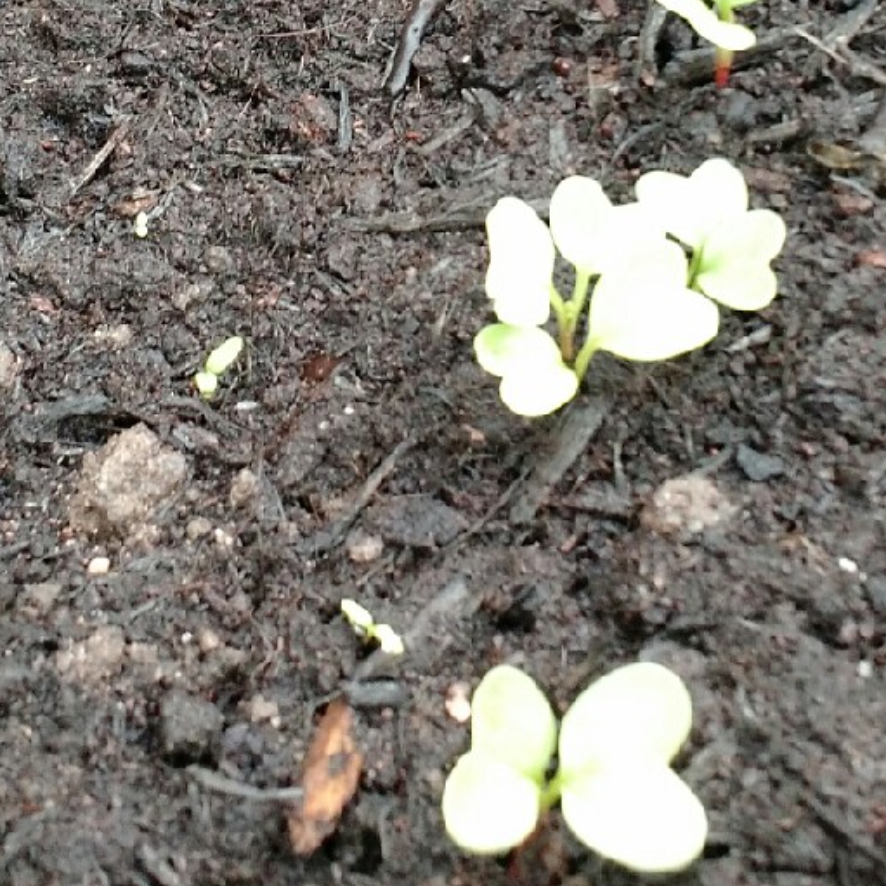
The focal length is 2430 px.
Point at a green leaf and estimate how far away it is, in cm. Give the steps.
Position in the image: (637, 815)
Opposite edges: (562, 788), (703, 843)
Apparent span = sqrt((703 - 562)^2 + (843 - 788)^2) = 151 px
Actual span ≈ 1.6 cm
Distance = focal length * actual span / apparent span = 2430 * 1.6 / 151 = 25.7 cm
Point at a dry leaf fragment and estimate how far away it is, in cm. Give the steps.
Position in the image: (326, 779)
Opposite edges: (306, 855), (345, 701)
Apparent span = sqrt((345 - 306)^2 + (855 - 701)^2) = 159 px
Actual span ≈ 1.9 cm
Distance = focal length * actual span / apparent span = 2430 * 1.9 / 159 = 29.0 cm
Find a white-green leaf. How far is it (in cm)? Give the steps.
Position in the image: (625, 720)
Opposite edges: (557, 751), (687, 690)
Apparent span = sqrt((687 - 557)^2 + (751 - 690)^2) = 144 px
Actual span ≈ 1.6 cm
Distance = focal length * actual span / apparent span = 2430 * 1.6 / 144 = 27.0 cm
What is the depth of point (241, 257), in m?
0.33
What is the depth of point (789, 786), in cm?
27.8
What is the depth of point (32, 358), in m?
0.33
